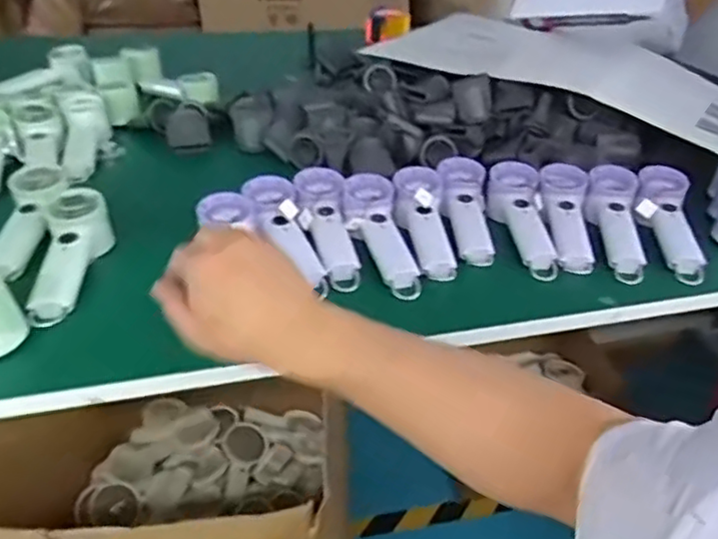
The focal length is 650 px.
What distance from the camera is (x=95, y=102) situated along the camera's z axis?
106.9cm

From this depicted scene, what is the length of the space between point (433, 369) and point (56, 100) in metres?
0.889

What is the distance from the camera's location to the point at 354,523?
4.586 feet

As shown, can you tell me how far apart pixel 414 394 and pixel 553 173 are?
0.512 meters

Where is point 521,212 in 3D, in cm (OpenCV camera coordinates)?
(21.2, -7.4, 83.6)

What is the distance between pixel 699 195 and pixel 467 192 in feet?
1.225

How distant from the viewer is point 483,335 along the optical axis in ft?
2.244

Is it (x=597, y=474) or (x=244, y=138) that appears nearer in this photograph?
(x=597, y=474)

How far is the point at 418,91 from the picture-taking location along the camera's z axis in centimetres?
105.5

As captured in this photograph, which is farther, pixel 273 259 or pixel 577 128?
pixel 577 128

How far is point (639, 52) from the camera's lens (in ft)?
4.312

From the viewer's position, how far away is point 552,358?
145.5 centimetres

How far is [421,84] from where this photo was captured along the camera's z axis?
1.065 meters

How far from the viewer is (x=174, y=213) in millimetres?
971

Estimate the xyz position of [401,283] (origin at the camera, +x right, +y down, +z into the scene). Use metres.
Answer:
(0.048, 0.015, 0.738)

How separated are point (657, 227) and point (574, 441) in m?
0.486

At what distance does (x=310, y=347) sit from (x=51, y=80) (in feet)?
3.409

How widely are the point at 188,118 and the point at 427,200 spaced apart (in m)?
0.459

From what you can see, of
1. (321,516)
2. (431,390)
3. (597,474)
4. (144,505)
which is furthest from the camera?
(144,505)

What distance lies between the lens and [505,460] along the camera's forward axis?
464mm

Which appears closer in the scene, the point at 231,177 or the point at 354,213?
the point at 354,213

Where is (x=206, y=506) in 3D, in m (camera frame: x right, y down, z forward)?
(-0.294, 0.460, 1.288)

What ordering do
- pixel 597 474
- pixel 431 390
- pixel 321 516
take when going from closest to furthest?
pixel 597 474 < pixel 431 390 < pixel 321 516
